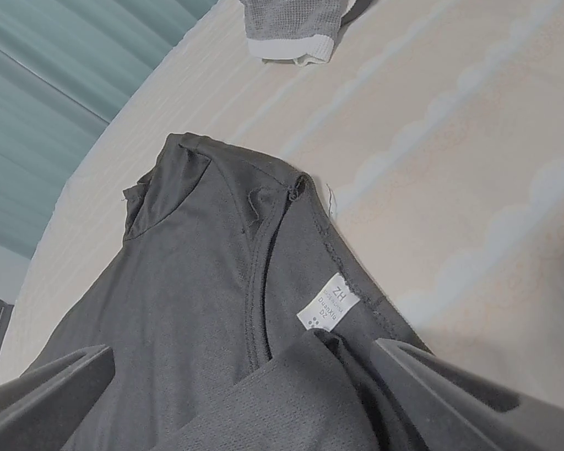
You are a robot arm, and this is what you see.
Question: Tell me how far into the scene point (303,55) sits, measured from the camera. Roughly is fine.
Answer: 26 cm

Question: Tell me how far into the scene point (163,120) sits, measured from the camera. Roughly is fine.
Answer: 50 cm

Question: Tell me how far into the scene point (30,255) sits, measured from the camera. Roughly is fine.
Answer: 185 cm

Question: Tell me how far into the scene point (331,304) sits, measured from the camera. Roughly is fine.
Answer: 15 cm

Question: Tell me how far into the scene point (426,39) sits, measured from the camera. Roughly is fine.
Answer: 18 cm

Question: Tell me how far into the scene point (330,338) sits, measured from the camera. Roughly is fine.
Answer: 13 cm

